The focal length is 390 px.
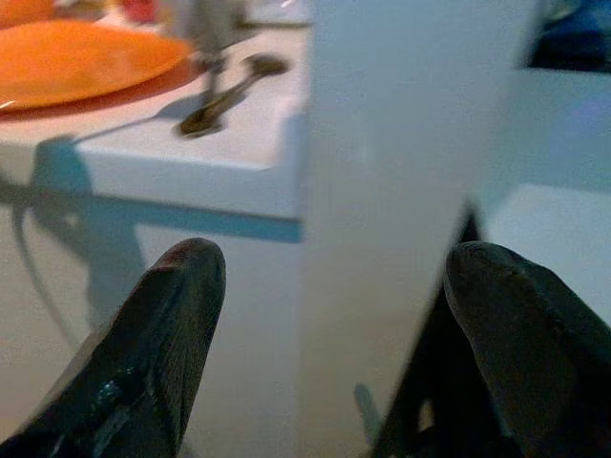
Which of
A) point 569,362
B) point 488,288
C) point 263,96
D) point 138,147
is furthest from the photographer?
point 263,96

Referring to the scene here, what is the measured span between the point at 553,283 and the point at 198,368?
7.3 centimetres

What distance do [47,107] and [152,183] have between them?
0.379 ft

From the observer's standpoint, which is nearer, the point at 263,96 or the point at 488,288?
the point at 488,288

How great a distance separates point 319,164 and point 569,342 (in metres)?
0.161

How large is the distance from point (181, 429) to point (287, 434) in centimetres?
42.5

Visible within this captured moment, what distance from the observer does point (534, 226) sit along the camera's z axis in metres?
0.287

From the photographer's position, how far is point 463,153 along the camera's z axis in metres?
0.186

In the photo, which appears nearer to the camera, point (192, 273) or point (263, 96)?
point (192, 273)

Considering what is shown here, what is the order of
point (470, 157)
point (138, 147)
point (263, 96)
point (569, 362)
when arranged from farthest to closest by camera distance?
point (263, 96)
point (138, 147)
point (470, 157)
point (569, 362)

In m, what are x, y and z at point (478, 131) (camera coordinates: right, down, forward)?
(0.081, -0.043, 0.178)

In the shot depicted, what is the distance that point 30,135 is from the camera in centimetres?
25.4

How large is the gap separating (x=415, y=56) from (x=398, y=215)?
85mm

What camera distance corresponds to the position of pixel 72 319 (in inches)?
15.29

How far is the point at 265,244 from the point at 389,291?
0.088 m

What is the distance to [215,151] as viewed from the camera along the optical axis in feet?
0.766

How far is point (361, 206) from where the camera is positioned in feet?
0.721

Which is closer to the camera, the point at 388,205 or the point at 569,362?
the point at 569,362

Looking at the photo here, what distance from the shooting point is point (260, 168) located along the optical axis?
0.723 feet

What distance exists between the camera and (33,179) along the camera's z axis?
0.874 feet

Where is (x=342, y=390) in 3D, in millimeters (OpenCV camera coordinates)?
(35, 152, 352)

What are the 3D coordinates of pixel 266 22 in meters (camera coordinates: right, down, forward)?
(-0.046, -0.246, 0.468)

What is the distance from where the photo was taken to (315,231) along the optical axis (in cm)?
23.9
